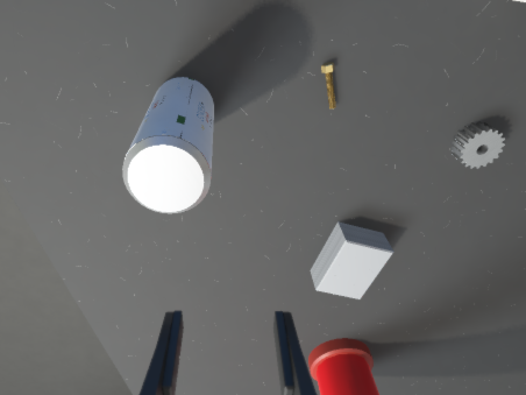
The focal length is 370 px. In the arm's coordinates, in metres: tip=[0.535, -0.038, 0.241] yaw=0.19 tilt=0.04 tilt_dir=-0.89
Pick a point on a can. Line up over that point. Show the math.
Can: at (172, 148)
Where the gripper would land: (224, 82)
Offset right in the picture ≈ -0.030 m
Offset up in the picture ≈ -0.001 m
Picture right, in the arm's axes = (cos(yaw), sin(yaw)) = (cos(0.19), sin(0.19)) = (0.982, 0.189)
Picture up, in the arm's axes = (-sin(yaw), cos(yaw)) = (-0.189, 0.982)
Move = offset right × picture right + offset up × picture up = -0.030 × (0.982, 0.189) + (-0.001) × (-0.189, 0.982) = (-0.029, -0.007) m
Goal = tip + move = (0.535, -0.038) + (-0.029, -0.007) = (0.506, -0.045) m
Length of the move = √((-0.029)² + (-0.007)²) = 0.030 m
Already lined up (within 0.02 m)? 0.030 ≥ 0.02, so no
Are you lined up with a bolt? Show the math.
Bolt: at (327, 71)
Where the gripper would land: (224, 82)
Offset right in the picture ≈ 0.085 m
Offset up in the picture ≈ 0.011 m
Picture right, in the arm's axes = (cos(yaw), sin(yaw)) = (cos(0.19), sin(0.19)) = (0.982, 0.189)
Picture up, in the arm's axes = (-sin(yaw), cos(yaw)) = (-0.189, 0.982)
Move = offset right × picture right + offset up × picture up = 0.085 × (0.982, 0.189) + 0.011 × (-0.189, 0.982) = (0.081, 0.027) m
Goal = tip + move = (0.535, -0.038) + (0.081, 0.027) = (0.616, -0.011) m
Length of the move = √(0.081² + 0.027²) = 0.085 m
Lined up (within 0.02 m)? 0.085 ≥ 0.02, so no
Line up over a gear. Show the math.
Gear: at (477, 145)
Where the gripper would land: (224, 82)
Offset right in the picture ≈ 0.229 m
Offset up in the picture ≈ -0.050 m
Picture right, in the arm's axes = (cos(yaw), sin(yaw)) = (cos(0.19), sin(0.19)) = (0.982, 0.189)
Picture up, in the arm's axes = (-sin(yaw), cos(yaw)) = (-0.189, 0.982)
Move = offset right × picture right + offset up × picture up = 0.229 × (0.982, 0.189) + (-0.050) × (-0.189, 0.982) = (0.234, -0.006) m
Goal = tip + move = (0.535, -0.038) + (0.234, -0.006) = (0.769, -0.044) m
Length of the move = √(0.234² + (-0.006)²) = 0.234 m
Already lined up (within 0.02 m)? 0.234 ≥ 0.02, so no
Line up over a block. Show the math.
Block: at (350, 260)
Where the gripper would land: (224, 82)
Offset right in the picture ≈ 0.132 m
Offset up in the picture ≈ -0.172 m
Picture right, in the arm's axes = (cos(yaw), sin(yaw)) = (cos(0.19), sin(0.19)) = (0.982, 0.189)
Picture up, in the arm's axes = (-sin(yaw), cos(yaw)) = (-0.189, 0.982)
Move = offset right × picture right + offset up × picture up = 0.132 × (0.982, 0.189) + (-0.172) × (-0.189, 0.982) = (0.162, -0.144) m
Goal = tip + move = (0.535, -0.038) + (0.162, -0.144) = (0.697, -0.182) m
Length of the move = √(0.162² + (-0.144)²) = 0.217 m
Already lined up (within 0.02 m)? 0.217 ≥ 0.02, so no
